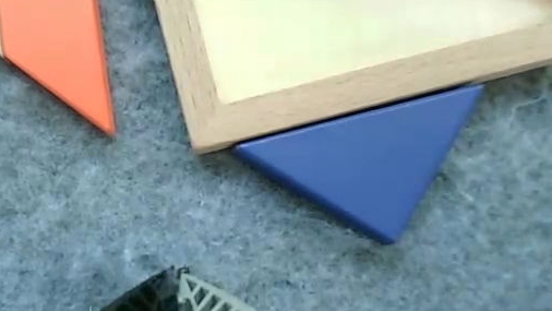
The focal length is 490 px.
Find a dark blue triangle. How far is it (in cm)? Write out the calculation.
Position in the image: (363, 162)
Edges: (356, 114), (389, 243)
Span in the image = √((389 - 356)² + (243 - 114)²) = 133 px
Physical span ≈ 3.3 cm
Depth = focal length × physical span / span in the image = 490 × 3.3 / 133 = 12.2 cm
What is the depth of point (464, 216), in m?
0.131
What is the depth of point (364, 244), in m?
0.131
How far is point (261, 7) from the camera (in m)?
0.134
